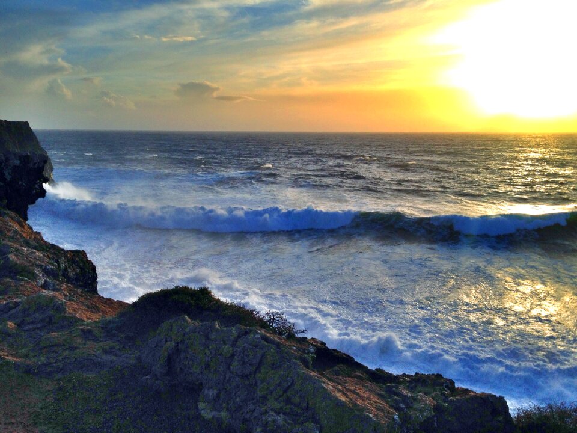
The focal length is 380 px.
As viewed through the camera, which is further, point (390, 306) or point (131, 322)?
point (390, 306)

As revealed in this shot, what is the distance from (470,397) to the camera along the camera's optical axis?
522cm

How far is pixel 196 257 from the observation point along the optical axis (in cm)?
1669

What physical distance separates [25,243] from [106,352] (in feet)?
16.7

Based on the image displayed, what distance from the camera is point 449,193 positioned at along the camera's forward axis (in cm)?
3014

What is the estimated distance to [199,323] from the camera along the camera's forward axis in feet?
19.6

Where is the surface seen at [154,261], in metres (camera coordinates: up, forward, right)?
(-1.85, 15.92, -5.54)

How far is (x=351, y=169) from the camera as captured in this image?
44156 millimetres

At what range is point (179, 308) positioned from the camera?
7.26 m

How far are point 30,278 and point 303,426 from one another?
6.90 metres

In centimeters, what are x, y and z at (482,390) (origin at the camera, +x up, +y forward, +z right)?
(-356, 786, 398)

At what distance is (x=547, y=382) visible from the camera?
26.3ft

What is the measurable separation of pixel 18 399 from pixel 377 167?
4534cm

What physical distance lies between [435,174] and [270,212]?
23918 millimetres

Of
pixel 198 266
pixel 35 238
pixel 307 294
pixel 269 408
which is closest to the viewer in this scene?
pixel 269 408

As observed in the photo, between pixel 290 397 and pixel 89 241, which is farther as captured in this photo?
pixel 89 241

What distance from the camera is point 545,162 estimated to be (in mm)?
53969

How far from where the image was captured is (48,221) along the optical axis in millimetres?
22859

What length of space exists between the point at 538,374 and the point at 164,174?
3611 cm

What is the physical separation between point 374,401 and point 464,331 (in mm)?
6346

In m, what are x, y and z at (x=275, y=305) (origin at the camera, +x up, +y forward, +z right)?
(-2.69, 11.58, -0.39)

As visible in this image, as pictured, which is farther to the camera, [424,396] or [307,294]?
[307,294]

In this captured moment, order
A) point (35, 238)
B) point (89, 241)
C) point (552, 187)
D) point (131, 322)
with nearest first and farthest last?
point (131, 322) < point (35, 238) < point (89, 241) < point (552, 187)
